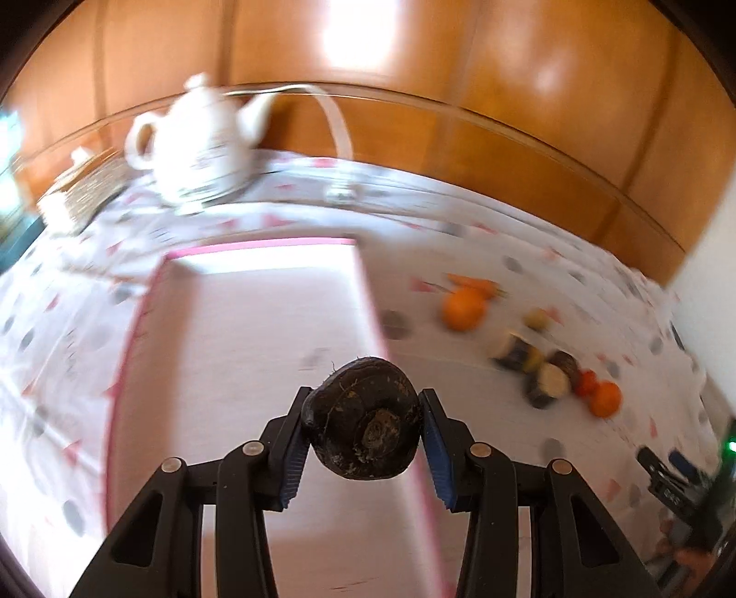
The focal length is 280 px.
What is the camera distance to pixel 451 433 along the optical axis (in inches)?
3.24

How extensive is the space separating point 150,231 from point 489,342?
0.429m

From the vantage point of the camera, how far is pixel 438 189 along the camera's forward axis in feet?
1.347

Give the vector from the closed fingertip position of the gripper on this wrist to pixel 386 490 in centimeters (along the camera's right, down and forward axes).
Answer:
(1.3, 7.0, 2.1)

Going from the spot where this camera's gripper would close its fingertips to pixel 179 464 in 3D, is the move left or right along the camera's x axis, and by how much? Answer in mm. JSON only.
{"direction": "left", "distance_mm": 54}

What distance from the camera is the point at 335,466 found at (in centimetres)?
8.7

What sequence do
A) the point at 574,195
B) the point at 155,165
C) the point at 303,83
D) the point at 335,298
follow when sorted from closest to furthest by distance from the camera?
the point at 335,298
the point at 155,165
the point at 303,83
the point at 574,195

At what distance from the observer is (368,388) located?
0.299 ft

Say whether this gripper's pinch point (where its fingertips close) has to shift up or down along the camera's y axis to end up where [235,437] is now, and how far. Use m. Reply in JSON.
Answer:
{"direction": "down", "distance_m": 0.041}

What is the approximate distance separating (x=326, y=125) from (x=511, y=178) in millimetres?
320

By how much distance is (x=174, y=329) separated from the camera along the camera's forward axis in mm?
199

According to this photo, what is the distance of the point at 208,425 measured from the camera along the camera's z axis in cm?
15.8

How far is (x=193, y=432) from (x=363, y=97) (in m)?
0.465

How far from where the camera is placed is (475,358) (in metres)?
0.234

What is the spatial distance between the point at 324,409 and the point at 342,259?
195mm

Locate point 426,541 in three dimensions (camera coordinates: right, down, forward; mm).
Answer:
(32, 116, 113)

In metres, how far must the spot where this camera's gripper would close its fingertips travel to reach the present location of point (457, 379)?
0.114

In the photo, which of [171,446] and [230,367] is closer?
[171,446]

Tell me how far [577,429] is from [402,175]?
1.375ft

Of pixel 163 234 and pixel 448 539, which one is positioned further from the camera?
pixel 163 234

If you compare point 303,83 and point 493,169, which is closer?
point 303,83

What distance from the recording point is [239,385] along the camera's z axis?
0.181 meters

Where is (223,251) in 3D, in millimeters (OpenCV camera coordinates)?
(-132, -63, 234)

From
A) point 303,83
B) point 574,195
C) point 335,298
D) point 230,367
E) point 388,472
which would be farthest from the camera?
point 574,195

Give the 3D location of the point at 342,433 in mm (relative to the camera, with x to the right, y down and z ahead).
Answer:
(-7, 36, 85)

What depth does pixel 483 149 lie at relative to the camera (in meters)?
0.368

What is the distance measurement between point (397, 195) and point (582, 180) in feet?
1.164
